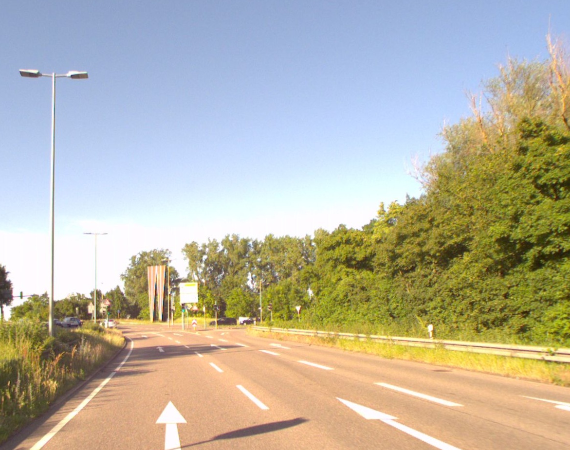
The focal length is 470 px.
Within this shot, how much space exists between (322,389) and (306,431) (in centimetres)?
374

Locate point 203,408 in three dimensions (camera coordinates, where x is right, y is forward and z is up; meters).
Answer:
(-1.34, 7.53, -3.02)

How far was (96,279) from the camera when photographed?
141ft

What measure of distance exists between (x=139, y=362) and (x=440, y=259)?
1472cm

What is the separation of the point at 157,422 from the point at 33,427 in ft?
5.94

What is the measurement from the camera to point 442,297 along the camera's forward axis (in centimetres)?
2294

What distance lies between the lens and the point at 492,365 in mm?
13741

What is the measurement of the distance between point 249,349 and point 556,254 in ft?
39.4

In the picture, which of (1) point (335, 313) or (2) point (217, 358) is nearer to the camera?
(2) point (217, 358)

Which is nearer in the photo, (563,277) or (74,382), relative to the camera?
(74,382)

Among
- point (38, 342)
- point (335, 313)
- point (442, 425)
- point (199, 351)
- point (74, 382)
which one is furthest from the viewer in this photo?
point (335, 313)

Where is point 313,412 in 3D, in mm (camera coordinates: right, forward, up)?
(453, 7527, -2943)

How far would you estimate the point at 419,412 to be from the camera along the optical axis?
303 inches

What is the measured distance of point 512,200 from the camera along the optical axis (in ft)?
61.3

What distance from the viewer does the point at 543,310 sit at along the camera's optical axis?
58.5 ft

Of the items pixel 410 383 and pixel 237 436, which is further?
pixel 410 383

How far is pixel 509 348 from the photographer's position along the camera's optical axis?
13.8 meters

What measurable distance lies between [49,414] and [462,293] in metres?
19.7

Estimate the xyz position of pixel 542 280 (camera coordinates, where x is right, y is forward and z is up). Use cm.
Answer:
(812, 1803, -201)

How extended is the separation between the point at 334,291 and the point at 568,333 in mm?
19158

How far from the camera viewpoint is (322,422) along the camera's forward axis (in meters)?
6.69

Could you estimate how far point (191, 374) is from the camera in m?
12.3

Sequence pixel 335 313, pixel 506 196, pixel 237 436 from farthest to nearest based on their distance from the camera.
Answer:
1. pixel 335 313
2. pixel 506 196
3. pixel 237 436
